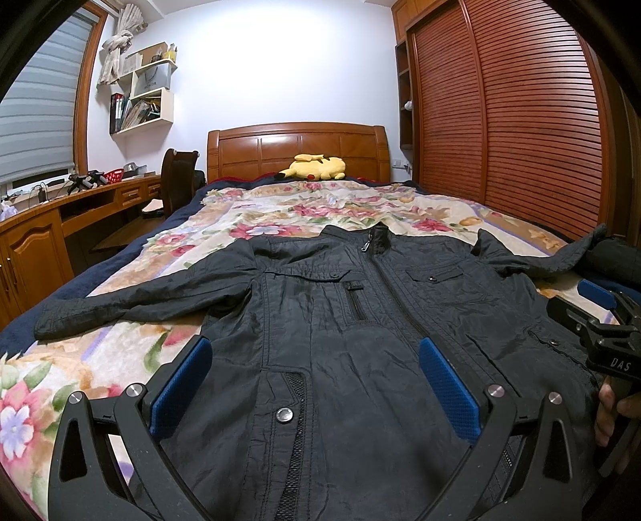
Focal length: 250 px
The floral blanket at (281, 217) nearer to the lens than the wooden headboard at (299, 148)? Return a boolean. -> True
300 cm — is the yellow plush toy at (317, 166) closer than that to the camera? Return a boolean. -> True
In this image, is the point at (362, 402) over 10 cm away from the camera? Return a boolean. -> True
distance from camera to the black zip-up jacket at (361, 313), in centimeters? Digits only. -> 27.0
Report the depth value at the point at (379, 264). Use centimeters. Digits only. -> 42.3
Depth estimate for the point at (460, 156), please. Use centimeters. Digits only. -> 108.7
